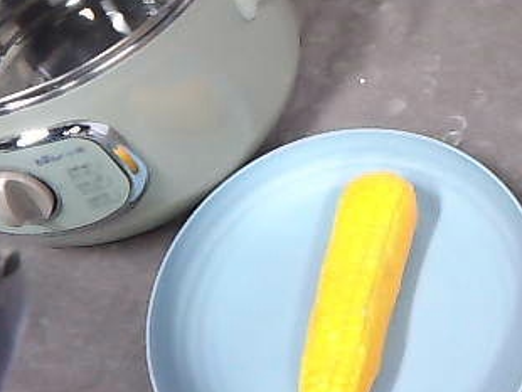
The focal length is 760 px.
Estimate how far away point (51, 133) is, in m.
0.37
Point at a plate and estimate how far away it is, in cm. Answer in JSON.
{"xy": [238, 278], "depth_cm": 41.7}
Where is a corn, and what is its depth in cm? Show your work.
Location: (369, 246)
Opposite edges: (316, 294), (391, 313)
Span in pixels = √((391 − 316)² + (313 − 294)²) = 77 px
Real span ≈ 3.7 cm
Distance from the camera = focal length × real span / span in pixels = 760 × 3.7 / 77 = 36.5 cm
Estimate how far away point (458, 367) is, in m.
0.35
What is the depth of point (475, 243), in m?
0.39
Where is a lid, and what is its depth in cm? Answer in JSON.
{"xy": [5, 19], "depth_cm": 51.9}
